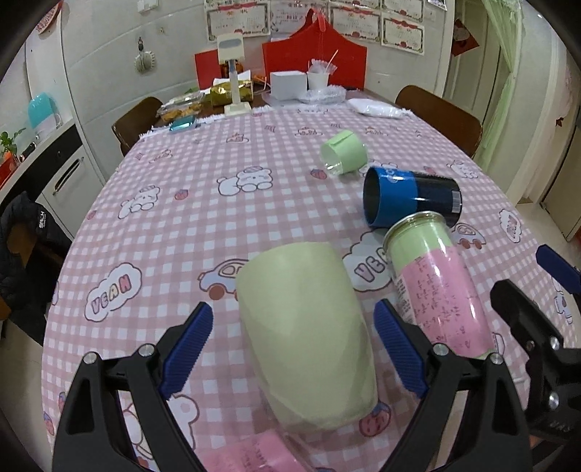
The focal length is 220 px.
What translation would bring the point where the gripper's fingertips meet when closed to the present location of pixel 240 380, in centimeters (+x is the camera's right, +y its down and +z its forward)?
(-4.0, 7.2, 1.6)

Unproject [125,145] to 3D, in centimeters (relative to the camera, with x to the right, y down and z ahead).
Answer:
(-46.3, -27.2, 44.6)

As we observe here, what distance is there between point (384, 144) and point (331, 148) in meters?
0.187

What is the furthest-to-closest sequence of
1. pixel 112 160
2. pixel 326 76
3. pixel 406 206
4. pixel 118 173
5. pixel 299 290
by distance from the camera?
pixel 112 160, pixel 326 76, pixel 118 173, pixel 406 206, pixel 299 290

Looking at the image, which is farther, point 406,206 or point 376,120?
point 376,120

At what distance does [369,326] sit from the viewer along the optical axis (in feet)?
0.572

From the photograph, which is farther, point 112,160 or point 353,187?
point 112,160

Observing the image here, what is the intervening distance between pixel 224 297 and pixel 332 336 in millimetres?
122

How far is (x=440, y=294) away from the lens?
4.88 inches

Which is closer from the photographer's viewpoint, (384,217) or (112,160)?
(384,217)

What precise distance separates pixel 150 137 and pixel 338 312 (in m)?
0.617

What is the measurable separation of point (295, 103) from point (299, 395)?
633 millimetres

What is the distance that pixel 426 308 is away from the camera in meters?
0.129

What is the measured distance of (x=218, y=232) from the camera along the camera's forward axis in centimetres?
24.3

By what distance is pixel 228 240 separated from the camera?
0.235 m

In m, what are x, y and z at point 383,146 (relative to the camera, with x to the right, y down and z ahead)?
(0.177, -0.189, 0.381)

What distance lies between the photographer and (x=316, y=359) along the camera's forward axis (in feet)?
0.317

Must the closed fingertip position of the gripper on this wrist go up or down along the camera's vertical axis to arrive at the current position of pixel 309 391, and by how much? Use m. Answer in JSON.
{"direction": "down", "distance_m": 0.036}

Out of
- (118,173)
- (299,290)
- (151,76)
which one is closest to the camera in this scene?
(299,290)

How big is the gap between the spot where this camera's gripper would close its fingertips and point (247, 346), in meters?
0.070

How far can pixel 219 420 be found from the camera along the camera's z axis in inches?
4.89

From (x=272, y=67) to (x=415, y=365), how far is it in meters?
0.949

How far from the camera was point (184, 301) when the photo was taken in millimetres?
189

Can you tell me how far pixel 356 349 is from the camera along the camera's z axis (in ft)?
0.337

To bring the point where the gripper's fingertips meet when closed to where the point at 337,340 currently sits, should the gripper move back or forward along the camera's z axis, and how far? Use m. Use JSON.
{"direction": "back", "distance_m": 0.029}

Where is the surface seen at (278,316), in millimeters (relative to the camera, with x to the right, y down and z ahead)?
(-7, 37, 110)

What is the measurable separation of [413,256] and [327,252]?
73 mm
